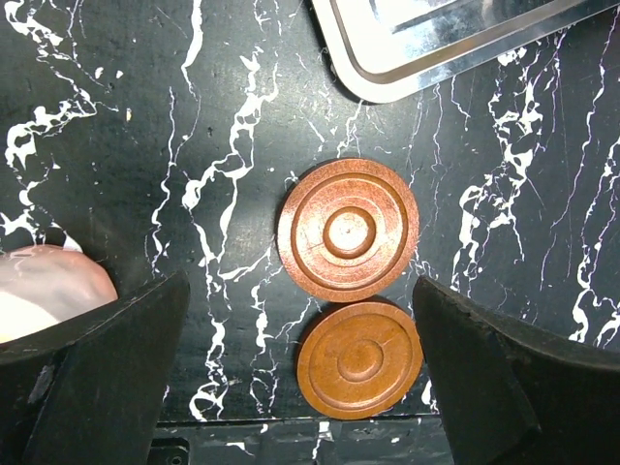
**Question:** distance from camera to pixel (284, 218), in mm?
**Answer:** 265 millimeters from the camera.

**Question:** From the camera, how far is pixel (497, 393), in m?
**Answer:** 0.083 meters, roughly.

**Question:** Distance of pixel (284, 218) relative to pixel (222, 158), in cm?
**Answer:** Roughly 5.9 centimeters.

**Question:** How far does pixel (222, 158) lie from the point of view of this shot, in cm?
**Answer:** About 25.8 centimeters from the camera.

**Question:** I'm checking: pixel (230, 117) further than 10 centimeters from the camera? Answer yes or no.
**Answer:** Yes

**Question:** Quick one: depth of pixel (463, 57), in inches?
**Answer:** The depth is 10.7 inches.

